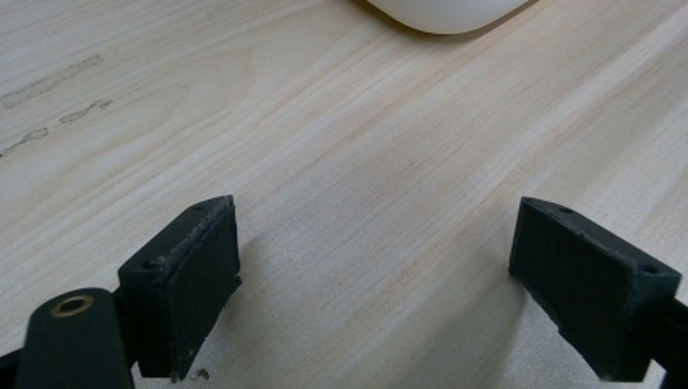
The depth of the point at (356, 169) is 128 millimeters.
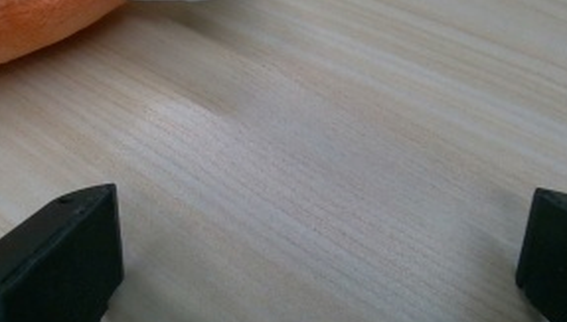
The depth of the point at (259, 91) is 123 millimeters.
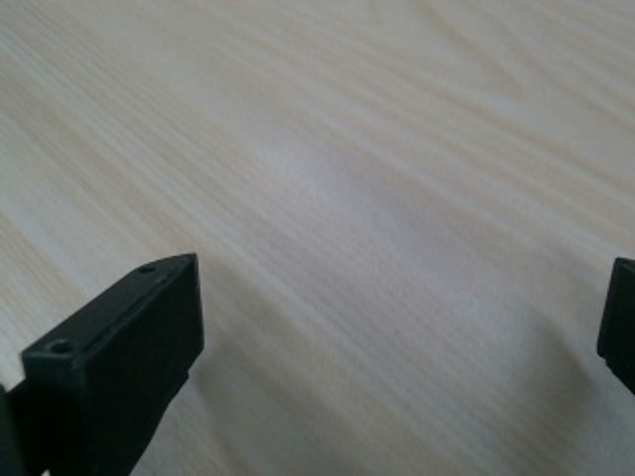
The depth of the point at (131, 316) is 67 millimeters.
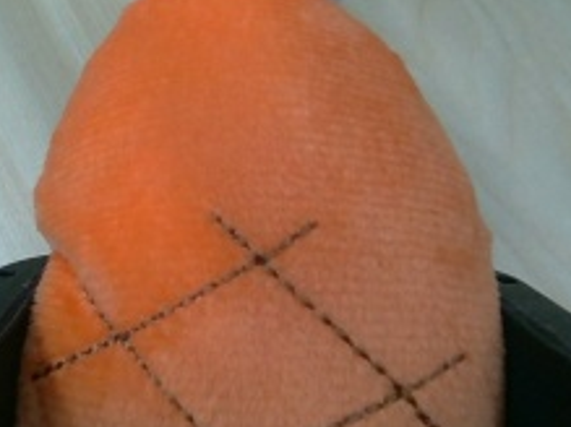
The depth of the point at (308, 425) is 65 millimeters.
